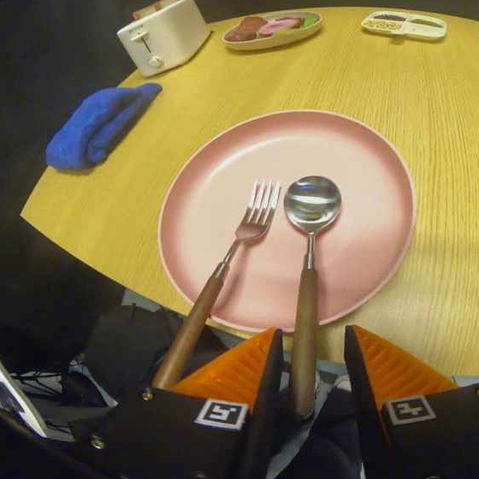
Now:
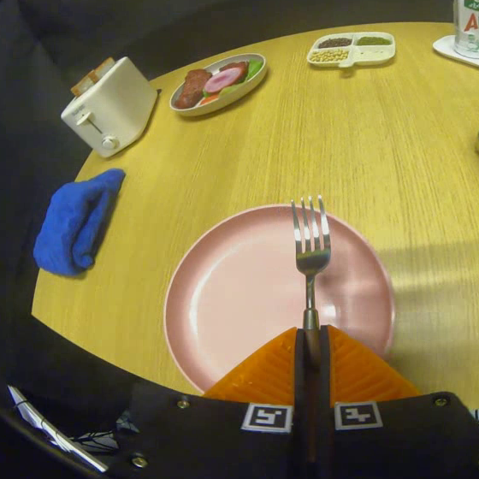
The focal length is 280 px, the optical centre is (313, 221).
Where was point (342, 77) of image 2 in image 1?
[391, 43]
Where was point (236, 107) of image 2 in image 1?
[285, 48]
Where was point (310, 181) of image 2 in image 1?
[345, 107]
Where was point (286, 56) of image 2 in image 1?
[342, 19]
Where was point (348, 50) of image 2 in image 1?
[401, 24]
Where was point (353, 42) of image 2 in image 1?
[407, 20]
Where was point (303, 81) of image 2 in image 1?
[353, 39]
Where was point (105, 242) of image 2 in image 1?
[121, 146]
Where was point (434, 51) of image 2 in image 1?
out of view
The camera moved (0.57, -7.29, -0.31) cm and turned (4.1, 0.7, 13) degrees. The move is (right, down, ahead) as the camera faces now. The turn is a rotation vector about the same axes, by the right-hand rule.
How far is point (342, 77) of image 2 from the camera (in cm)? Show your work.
In image 1: (391, 43)
Lens distortion: too large to triangulate
Depth by eye: about 39.3 cm
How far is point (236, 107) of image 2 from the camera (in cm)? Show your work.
In image 1: (285, 48)
Lens distortion: too large to triangulate
Depth by eye: about 41.9 cm
